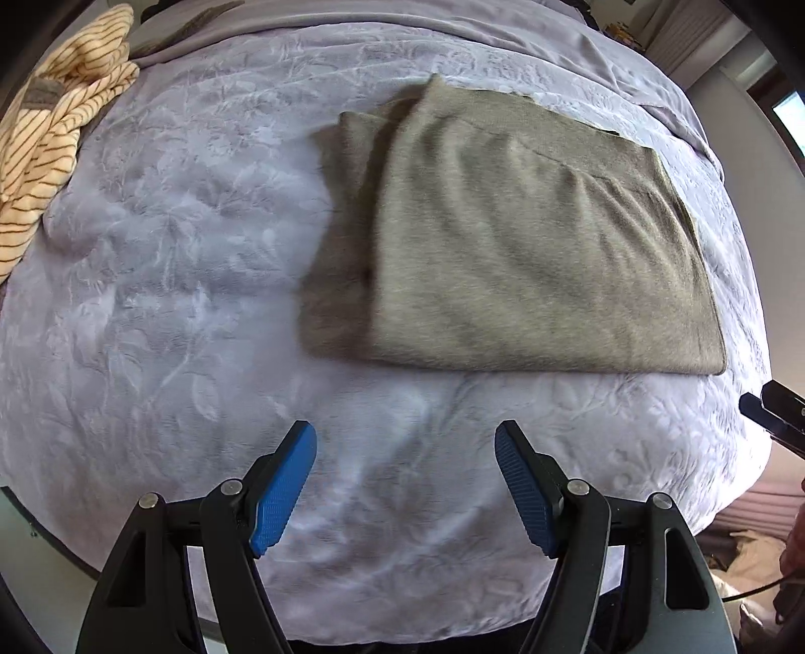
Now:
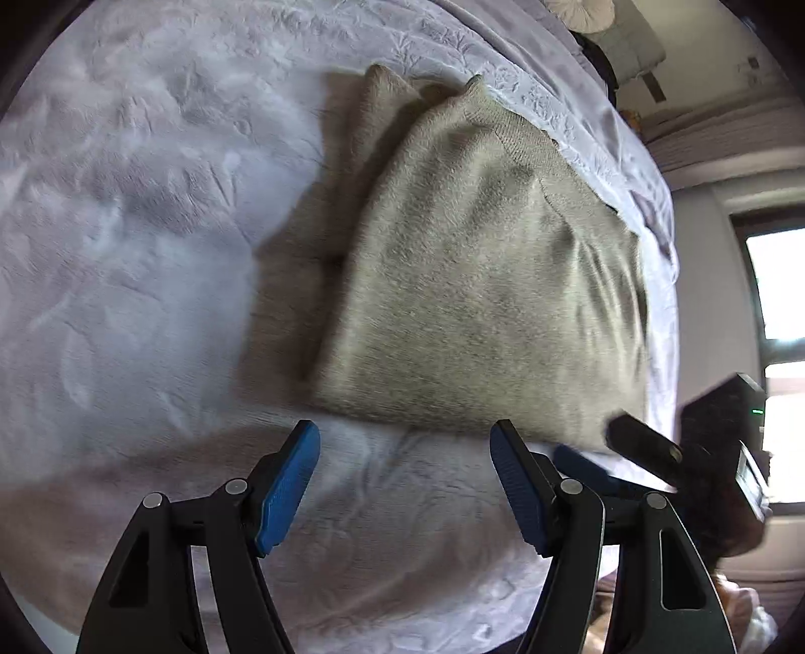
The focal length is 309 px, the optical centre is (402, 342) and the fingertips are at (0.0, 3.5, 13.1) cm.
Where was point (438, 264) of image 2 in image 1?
[443, 240]
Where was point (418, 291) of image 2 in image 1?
[434, 262]
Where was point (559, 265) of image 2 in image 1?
[565, 205]
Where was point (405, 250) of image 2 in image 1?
[411, 242]
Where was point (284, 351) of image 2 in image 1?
[347, 346]
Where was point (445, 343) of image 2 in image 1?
[473, 295]
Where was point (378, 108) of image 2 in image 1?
[357, 148]
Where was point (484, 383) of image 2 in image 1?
[517, 321]
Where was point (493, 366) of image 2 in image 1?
[522, 307]
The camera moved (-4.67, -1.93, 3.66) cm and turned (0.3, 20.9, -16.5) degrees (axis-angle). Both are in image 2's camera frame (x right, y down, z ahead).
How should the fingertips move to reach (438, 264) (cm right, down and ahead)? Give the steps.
Match in image 1: (443, 240)
Lens distortion: small
With the camera's turn undone = (443, 240) rotated by (-0.3, -20.9, 16.5) degrees = (358, 241)
Shift in x = 358 - 438 = -80 px
Pixels from centre = 358 - 402 = -44 px
Depth = (focal length * move right - pixels from centre * move ahead) / shift = (309 * (-4.67) - (-44) * 3.66) / (-80) = (-1443.03 - (-161.04)) / (-80) = -1281.99 / (-80) = 16.0 cm
Right of the camera = (x - centre x) * depth / focal length = (438 - 402) * 16.0 / 309 = 1.9 cm
Down from the camera = (y - centre y) * depth / focal length = (264 - 342) * 16.0 / 309 = -4.0 cm
From the fingertips = (right, down, depth) - fingertips = (1.9, -4.0, 16.0) - (0.0, 3.5, 13.1) = (1.9, -7.5, 2.9) cm
Between the fingers? no
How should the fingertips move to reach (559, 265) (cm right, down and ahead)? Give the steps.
Match in image 1: (565, 205)
Lens distortion: too large to triangulate
Estimated depth ~ 22.2 cm
Right of the camera ~ 12.7 cm
Down from the camera ~ -6.2 cm
From the fingertips = (right, down, depth) - fingertips = (12.7, -6.2, 22.2) - (0.0, 3.5, 13.1) = (12.7, -9.7, 9.1) cm
Between the fingers? no
